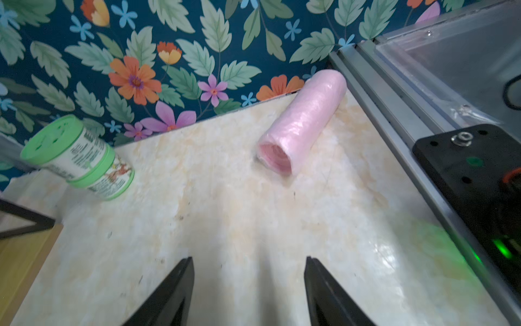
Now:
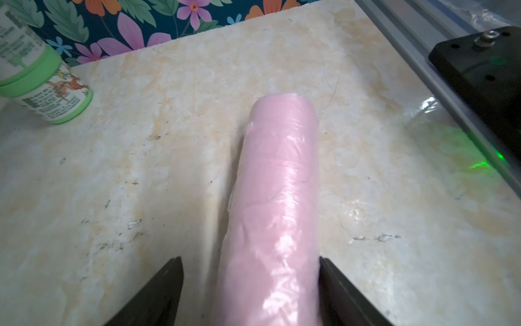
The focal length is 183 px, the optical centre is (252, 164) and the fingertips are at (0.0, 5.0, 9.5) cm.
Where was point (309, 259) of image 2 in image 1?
out of view
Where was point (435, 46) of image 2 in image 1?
[416, 142]
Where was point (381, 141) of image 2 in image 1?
[367, 236]
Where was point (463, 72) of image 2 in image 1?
[441, 171]
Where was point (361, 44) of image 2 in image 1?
[352, 133]
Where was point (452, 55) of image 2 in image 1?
[431, 153]
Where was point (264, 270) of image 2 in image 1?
out of view
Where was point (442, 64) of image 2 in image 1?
[423, 161]
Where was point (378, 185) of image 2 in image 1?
[364, 283]
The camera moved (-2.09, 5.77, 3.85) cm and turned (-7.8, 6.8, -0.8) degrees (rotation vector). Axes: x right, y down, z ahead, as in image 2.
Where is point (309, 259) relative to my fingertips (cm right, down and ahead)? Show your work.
In image 1: out of view, so can't triangulate
Depth ~ 8.2 cm
Right of the camera ~ 2.6 cm
Down from the camera ~ 4.0 cm
Offset = (right, down, depth) - fingertips = (2.6, 4.0, 8.2) - (0.0, 5.0, 9.5) = (2.6, -1.0, -1.3) cm
Between the fingers? maybe
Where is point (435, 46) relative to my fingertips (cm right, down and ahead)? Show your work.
In image 1: (416, 142)
Lens distortion: small
Corrected for the turn = (416, 142) rotated by (7.8, -6.8, 0.8) degrees = (384, 121)
Parallax in y = 121 - 46 = 75 px
Pixels from centre = 121 - 164 = -43 px
Depth = (focal length * move down - pixels from centre * move ahead) / parallax = (183 * 5.77 - (-43) * 3.85) / 75 = (1055.91 - (-165.55)) / 75 = 1221.46 / 75 = 16.3 cm
Right of the camera ~ 16.5 cm
Down from the camera ~ -9.9 cm
Offset = (right, down, depth) - fingertips = (16.5, -9.9, 16.3) - (0.0, 5.0, 9.5) = (16.5, -14.9, 6.8) cm
Between the fingers? no
